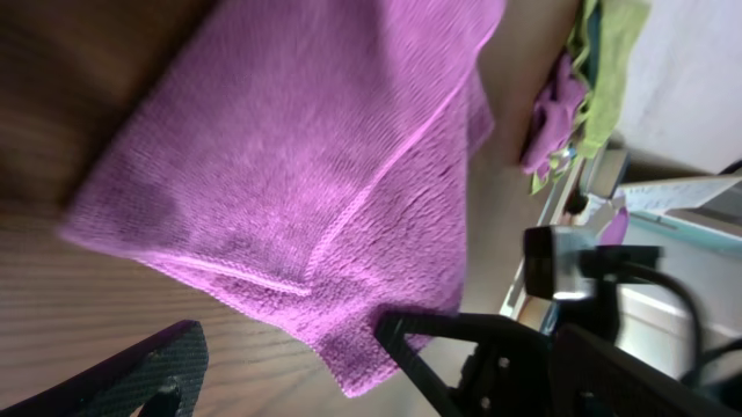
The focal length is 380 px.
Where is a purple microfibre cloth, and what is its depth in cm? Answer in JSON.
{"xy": [274, 185], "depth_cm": 14.9}
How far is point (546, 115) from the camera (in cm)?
46.0
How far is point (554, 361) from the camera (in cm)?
9.4
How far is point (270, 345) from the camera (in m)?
0.206
